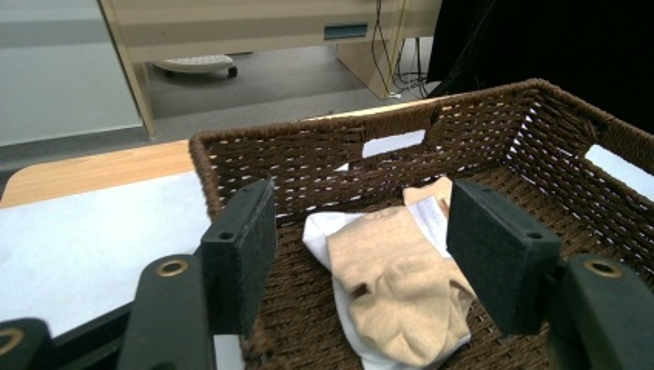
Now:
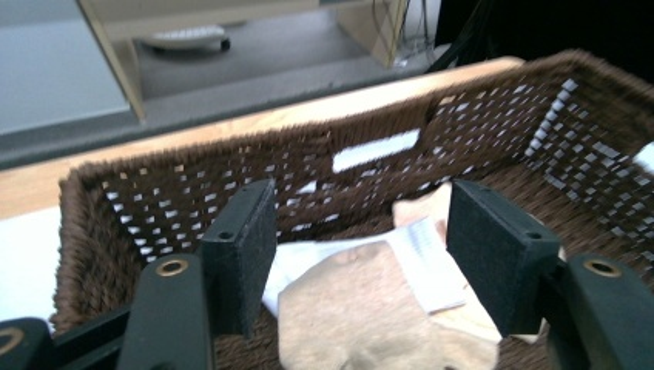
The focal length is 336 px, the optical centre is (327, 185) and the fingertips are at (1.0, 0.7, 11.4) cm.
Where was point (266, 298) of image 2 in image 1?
[310, 246]
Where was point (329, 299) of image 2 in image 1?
[364, 239]
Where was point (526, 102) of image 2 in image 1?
[505, 115]
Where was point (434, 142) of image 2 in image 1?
[436, 141]
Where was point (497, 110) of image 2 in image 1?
[483, 119]
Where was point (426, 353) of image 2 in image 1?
[436, 270]
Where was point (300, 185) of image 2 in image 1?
[337, 165]
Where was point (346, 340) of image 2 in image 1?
[379, 262]
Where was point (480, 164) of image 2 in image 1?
[471, 164]
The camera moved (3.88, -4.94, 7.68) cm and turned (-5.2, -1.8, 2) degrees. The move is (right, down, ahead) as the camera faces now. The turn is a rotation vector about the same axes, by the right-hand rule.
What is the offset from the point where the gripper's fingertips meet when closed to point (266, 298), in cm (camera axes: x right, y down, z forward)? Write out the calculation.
In image 1: (310, 246)
Lens distortion: small
Corrected for the turn = (310, 246) rotated by (5.2, 1.8, -2) degrees = (322, 215)
Disparity in y = 215 - 298 = -83 px
Pixels from centre = 215 - 185 = 30 px
Depth = (focal length × move down - pixels from centre × move ahead) / disparity = (336 × (-4.94) - 30 × 7.68) / (-83) = (-1659.84 - 230.4) / (-83) = -1890.24 / (-83) = 22.8 cm
Right of the camera = (x - centre x) × depth / focal length = (266 - 327) × 22.8 / 336 = -4.1 cm
Down from the camera = (y - centre y) × depth / focal length = (298 - 185) × 22.8 / 336 = 7.7 cm
From the fingertips = (right, down, depth) - fingertips = (-4.1, 7.7, 22.8) - (1.0, 0.7, 11.4) = (-5.1, 7.0, 11.4) cm
Between the fingers? no
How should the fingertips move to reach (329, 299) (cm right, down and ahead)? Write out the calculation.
In image 1: (364, 239)
Lens distortion: small
Corrected for the turn = (364, 239) rotated by (5.2, 1.8, -2) degrees = (376, 207)
Disparity in y = 207 - 299 = -92 px
Pixels from centre = 207 - 185 = 22 px
Depth = (focal length × move down - pixels from centre × move ahead) / disparity = (336 × (-4.94) - 22 × 7.68) / (-92) = (-1659.84 - 168.96) / (-92) = -1828.8 / (-92) = 19.9 cm
Right of the camera = (x - centre x) × depth / focal length = (329 - 327) × 19.9 / 336 = 0.1 cm
Down from the camera = (y - centre y) × depth / focal length = (299 - 185) × 19.9 / 336 = 6.8 cm
From the fingertips = (right, down, depth) - fingertips = (0.1, 6.8, 19.9) - (1.0, 0.7, 11.4) = (-0.9, 6.1, 8.5) cm
Between the fingers? no
